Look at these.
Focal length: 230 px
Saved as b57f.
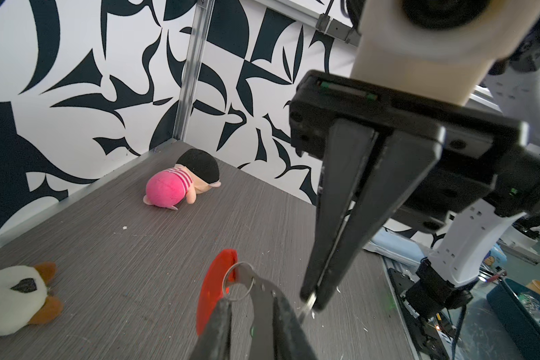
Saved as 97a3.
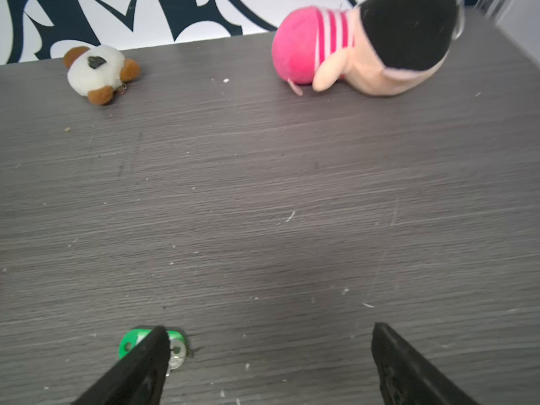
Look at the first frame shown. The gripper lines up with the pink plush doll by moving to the left.
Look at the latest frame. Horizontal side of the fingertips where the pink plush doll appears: right
